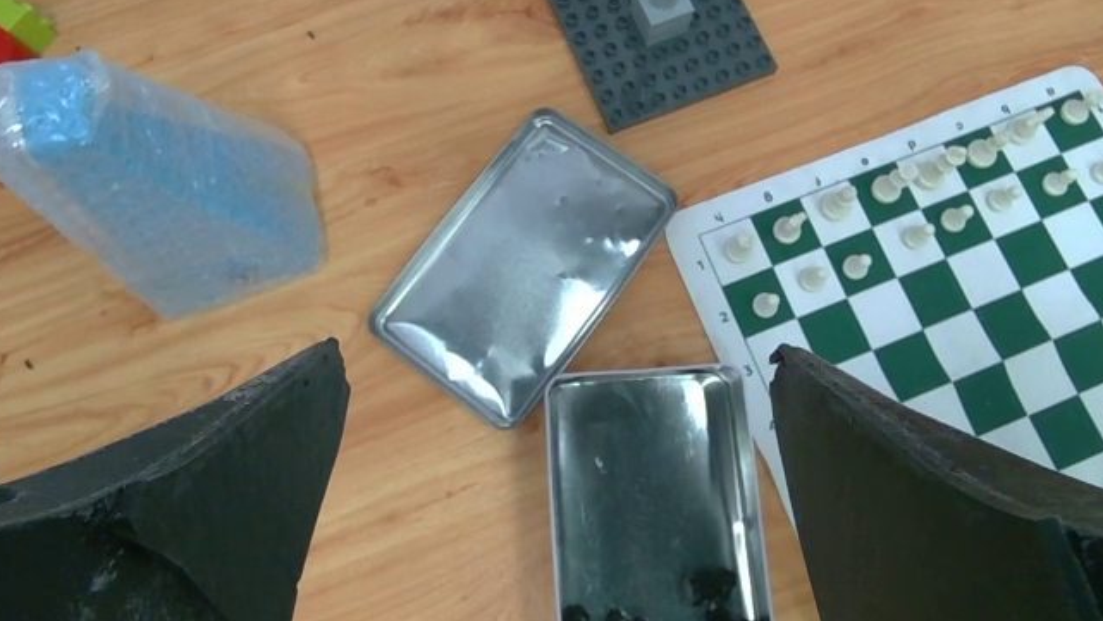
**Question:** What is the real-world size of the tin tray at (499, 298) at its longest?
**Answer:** Somewhere around 19.3 cm.

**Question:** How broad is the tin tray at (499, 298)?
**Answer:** Just about 12.3 cm.

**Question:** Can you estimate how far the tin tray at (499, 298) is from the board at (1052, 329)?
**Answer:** My estimate is 36.0 cm.

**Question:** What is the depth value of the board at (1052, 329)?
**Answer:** 48.0 cm from the camera.

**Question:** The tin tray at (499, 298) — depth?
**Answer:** Its depth is about 48.6 cm.

